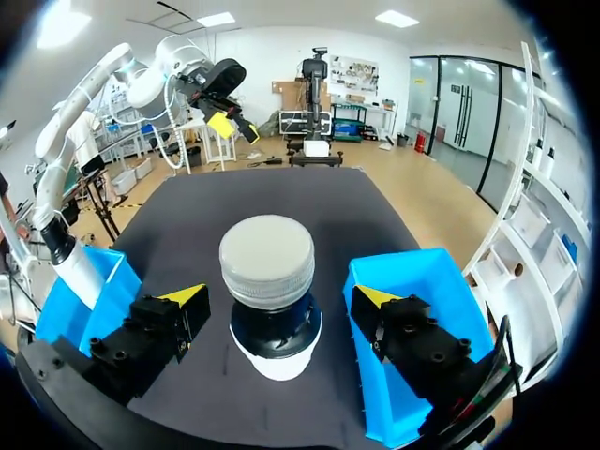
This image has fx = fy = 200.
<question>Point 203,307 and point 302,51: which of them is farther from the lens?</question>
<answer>Looks like point 302,51.</answer>
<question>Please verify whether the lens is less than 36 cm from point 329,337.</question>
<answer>Yes.</answer>
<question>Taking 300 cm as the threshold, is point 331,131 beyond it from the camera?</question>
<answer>Yes.</answer>
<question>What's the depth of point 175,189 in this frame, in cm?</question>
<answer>Looks like 53.1 cm.</answer>
